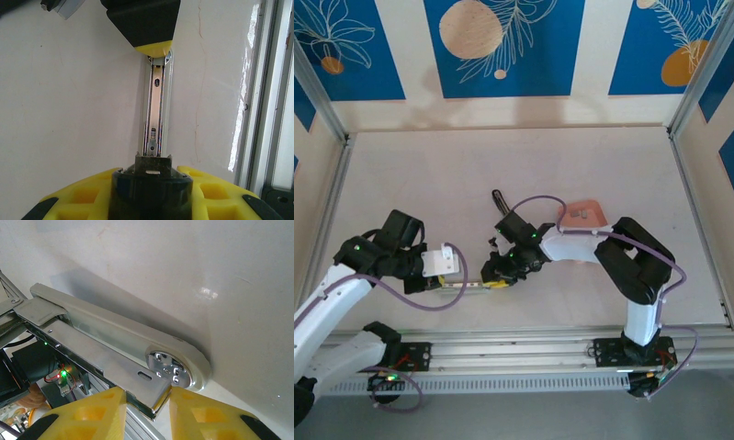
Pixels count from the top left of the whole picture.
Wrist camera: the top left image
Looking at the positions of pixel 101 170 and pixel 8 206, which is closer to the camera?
pixel 101 170

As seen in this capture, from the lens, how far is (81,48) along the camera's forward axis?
0.249m

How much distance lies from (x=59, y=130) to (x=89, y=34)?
0.141 metres

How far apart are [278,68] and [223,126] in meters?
0.092

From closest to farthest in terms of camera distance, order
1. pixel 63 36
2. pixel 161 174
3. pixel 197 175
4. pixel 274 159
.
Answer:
pixel 161 174
pixel 197 175
pixel 274 159
pixel 63 36

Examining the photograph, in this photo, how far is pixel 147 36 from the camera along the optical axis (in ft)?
0.505

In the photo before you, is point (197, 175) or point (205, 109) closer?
point (197, 175)

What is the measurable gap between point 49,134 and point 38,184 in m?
0.076

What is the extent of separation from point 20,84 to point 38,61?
1.76 inches

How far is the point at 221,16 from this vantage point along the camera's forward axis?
22.0 cm

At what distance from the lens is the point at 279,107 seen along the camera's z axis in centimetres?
21.1

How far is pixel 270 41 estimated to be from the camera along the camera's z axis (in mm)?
212

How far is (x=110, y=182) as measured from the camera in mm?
74

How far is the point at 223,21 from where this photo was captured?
0.721 feet

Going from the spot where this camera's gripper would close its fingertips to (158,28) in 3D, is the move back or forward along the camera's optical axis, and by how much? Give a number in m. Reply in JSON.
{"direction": "forward", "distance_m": 0.054}

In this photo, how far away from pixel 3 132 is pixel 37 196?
10.9 centimetres

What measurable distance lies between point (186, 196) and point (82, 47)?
242 mm

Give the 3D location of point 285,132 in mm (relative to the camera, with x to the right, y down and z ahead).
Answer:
(163, 26, 210)

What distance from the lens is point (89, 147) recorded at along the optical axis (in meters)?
0.248

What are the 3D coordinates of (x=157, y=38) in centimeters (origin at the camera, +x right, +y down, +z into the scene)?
(0.9, -6.1, 15.5)

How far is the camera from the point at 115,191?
0.065 m

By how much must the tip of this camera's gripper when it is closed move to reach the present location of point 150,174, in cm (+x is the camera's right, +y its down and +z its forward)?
(0.0, -1.3, -3.2)

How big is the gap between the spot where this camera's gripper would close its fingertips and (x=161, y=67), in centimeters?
13.0

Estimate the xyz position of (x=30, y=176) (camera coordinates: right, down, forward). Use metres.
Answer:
(-0.172, 0.099, 0.262)

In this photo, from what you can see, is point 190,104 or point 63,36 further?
point 63,36

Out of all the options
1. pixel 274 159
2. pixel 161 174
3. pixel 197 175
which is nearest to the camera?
pixel 161 174

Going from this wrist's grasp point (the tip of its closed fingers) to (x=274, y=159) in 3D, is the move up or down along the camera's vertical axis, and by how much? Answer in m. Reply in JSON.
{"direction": "down", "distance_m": 0.024}
